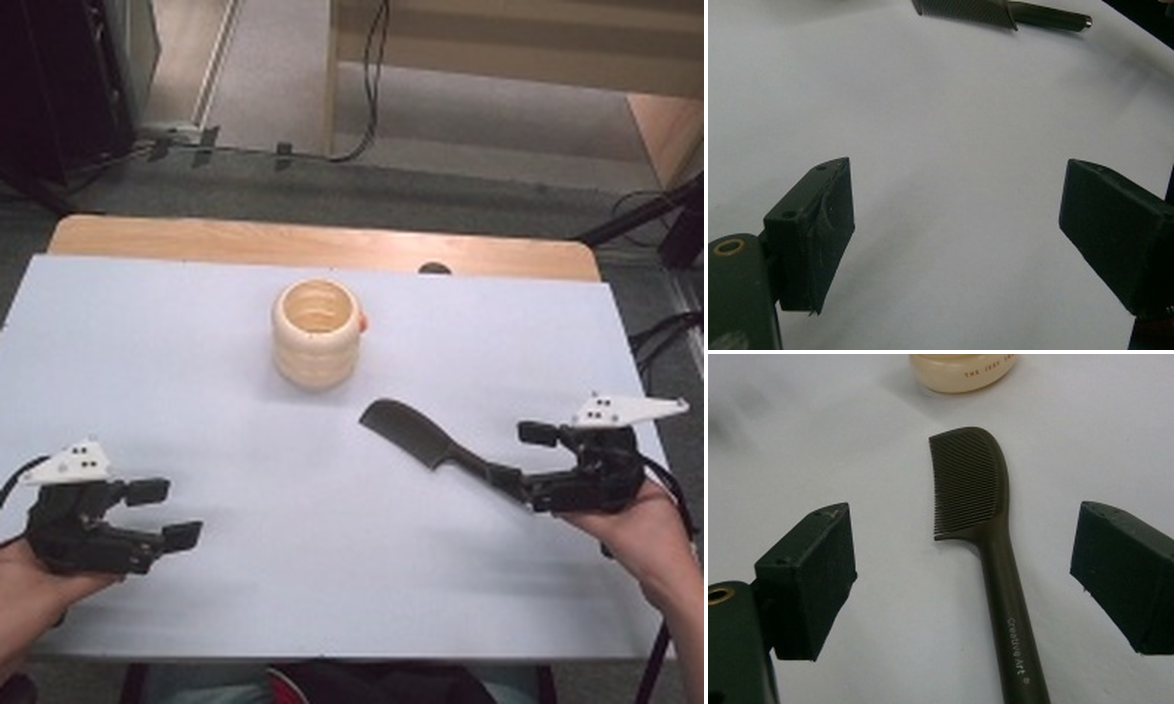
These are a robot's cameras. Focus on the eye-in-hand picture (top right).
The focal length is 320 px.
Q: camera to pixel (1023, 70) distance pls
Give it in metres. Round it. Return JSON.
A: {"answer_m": 0.29}
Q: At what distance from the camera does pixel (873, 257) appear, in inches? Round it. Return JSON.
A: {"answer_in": 6}
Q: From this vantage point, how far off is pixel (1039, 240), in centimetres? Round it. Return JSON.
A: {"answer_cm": 19}
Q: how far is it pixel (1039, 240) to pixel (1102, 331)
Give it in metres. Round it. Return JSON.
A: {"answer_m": 0.06}
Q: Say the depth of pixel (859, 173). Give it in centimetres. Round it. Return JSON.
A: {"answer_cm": 17}
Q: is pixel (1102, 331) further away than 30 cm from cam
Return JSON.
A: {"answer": false}
